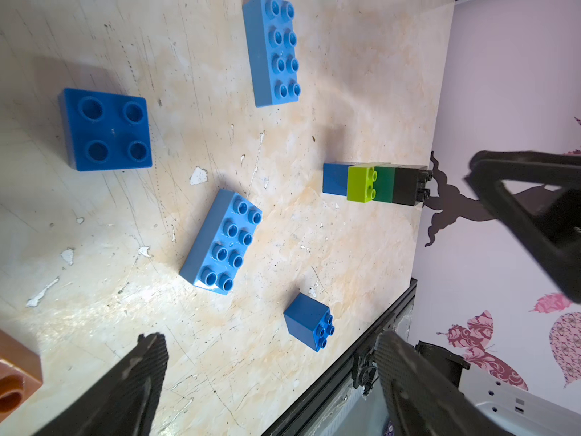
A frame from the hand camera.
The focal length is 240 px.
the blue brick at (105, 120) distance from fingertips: 113 millimeters
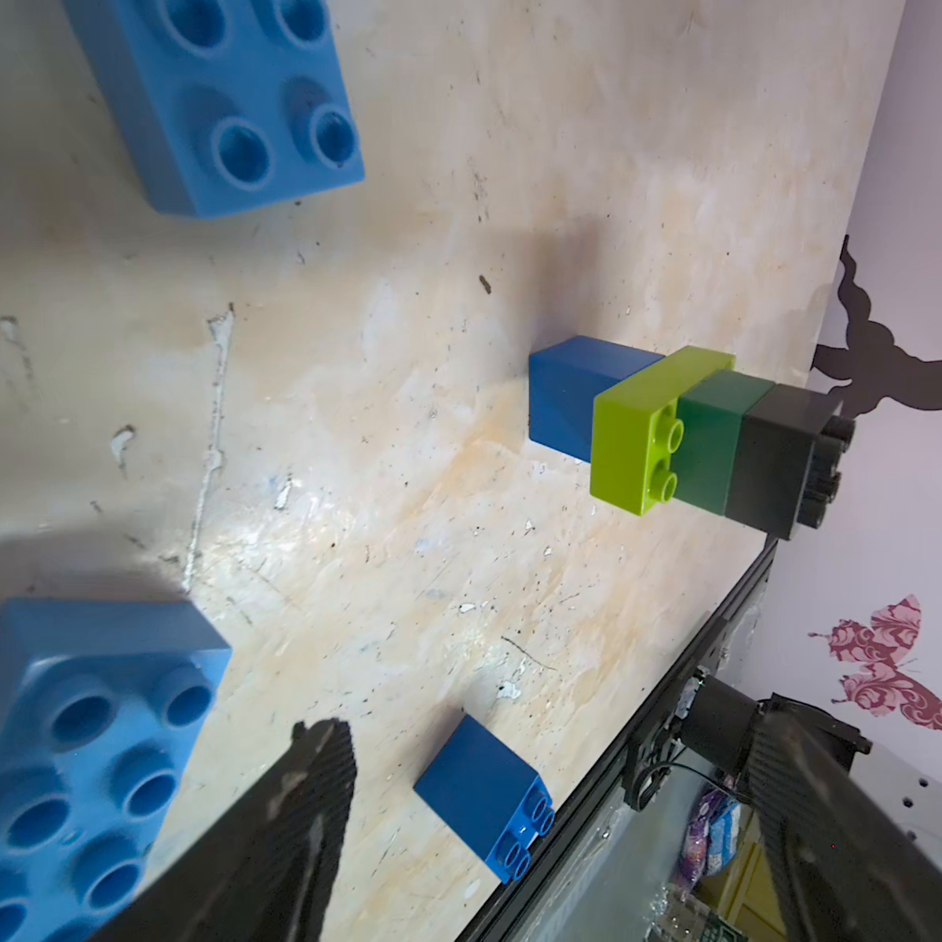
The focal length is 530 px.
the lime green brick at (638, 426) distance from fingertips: 80 millimeters
